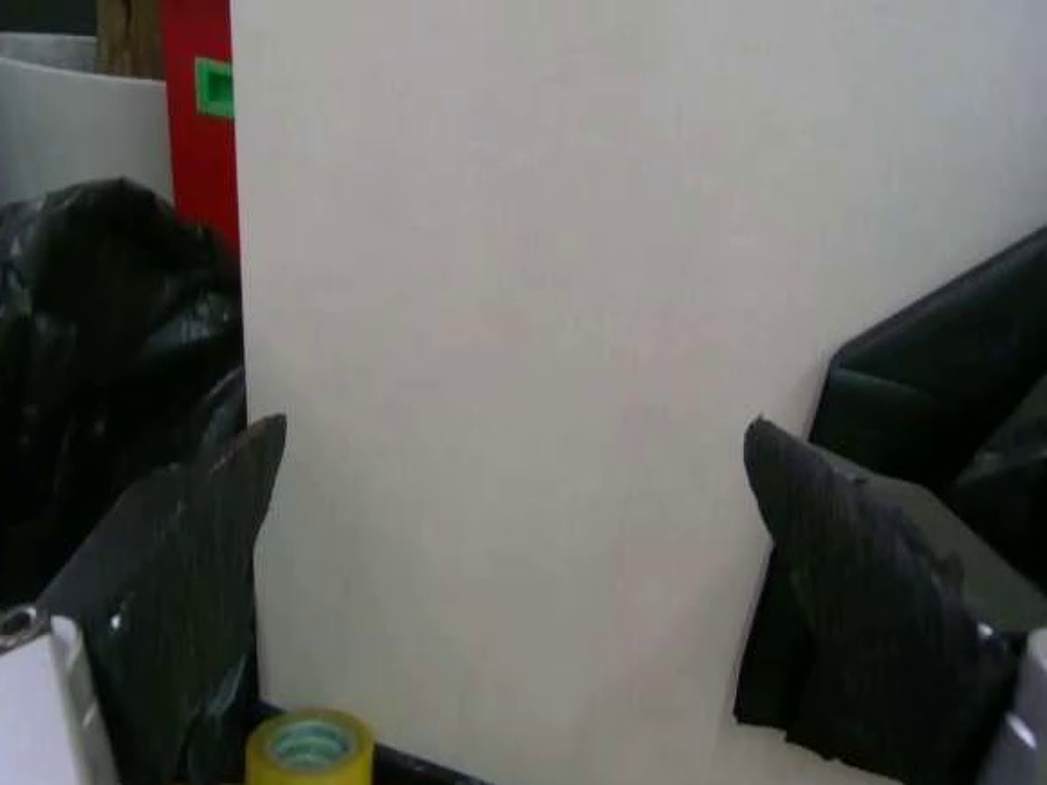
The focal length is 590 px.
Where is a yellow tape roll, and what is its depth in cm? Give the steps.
Pixel: (307, 757)
Edge pixels: (246, 767), (370, 767)
Size in the image = 370 - 246 = 124 px
Physical size ≈ 11.6 cm
Depth = focal length · physical size / size in the image = 590 · 11.6 / 124 = 55.2 cm
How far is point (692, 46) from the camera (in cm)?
37.1
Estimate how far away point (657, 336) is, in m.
0.43
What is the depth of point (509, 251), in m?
0.44
